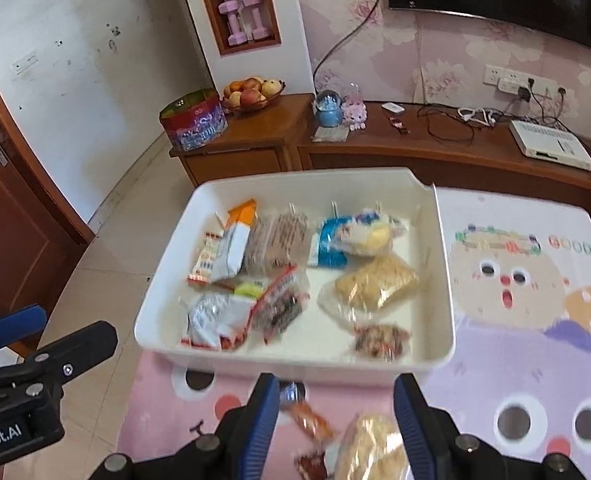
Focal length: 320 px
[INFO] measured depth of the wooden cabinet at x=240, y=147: 43.6 in
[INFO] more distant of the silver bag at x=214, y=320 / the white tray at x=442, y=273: The silver bag
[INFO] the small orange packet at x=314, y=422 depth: 10.6 in
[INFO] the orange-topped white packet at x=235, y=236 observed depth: 15.8 in
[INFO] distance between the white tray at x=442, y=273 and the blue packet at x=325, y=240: 6.3 in
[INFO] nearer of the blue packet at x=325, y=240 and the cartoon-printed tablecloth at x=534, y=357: The cartoon-printed tablecloth
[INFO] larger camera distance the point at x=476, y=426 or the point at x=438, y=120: The point at x=438, y=120
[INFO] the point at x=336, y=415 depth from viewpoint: 11.0 in
